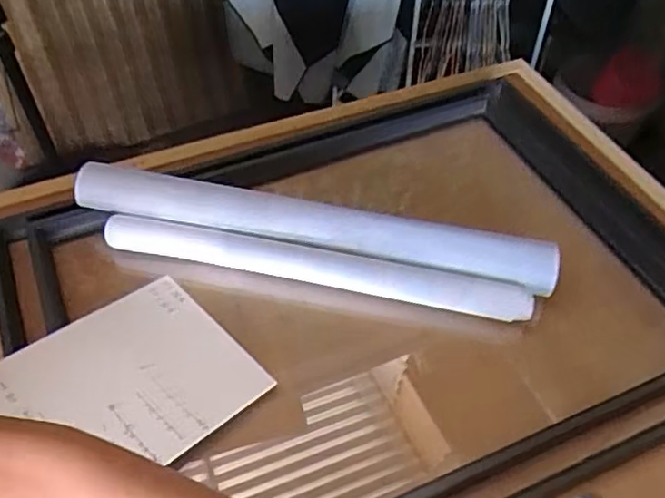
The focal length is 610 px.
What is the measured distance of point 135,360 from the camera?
0.647 m

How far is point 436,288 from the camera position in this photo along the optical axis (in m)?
0.712

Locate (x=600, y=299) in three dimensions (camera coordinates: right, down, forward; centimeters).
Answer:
(88.8, 17.5, 205.0)

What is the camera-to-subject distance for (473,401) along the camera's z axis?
2555mm

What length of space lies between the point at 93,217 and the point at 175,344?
8.84 inches

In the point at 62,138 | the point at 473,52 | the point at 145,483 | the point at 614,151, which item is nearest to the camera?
the point at 145,483

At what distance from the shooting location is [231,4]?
66.87 inches

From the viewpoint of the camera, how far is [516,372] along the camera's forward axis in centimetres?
240.4

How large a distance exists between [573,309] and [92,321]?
182.4 centimetres

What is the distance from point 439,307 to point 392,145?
1.013ft

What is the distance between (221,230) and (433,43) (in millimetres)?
1275

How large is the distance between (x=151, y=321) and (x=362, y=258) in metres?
0.256

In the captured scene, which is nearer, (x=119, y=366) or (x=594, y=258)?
(x=119, y=366)

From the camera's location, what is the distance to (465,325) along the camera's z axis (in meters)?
0.726

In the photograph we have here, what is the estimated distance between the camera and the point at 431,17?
1767mm

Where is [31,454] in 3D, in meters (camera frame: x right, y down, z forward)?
(-0.158, 0.109, 0.311)

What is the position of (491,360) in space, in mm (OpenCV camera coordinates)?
(637, 456, 2459)

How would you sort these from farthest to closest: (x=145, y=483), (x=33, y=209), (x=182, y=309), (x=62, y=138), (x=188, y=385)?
(x=62, y=138) > (x=33, y=209) > (x=182, y=309) > (x=188, y=385) > (x=145, y=483)

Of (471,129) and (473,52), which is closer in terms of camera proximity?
(471,129)

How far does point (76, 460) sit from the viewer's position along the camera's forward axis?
322mm

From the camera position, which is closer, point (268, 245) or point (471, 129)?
point (268, 245)

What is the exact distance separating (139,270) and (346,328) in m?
1.744

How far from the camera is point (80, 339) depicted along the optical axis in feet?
2.148
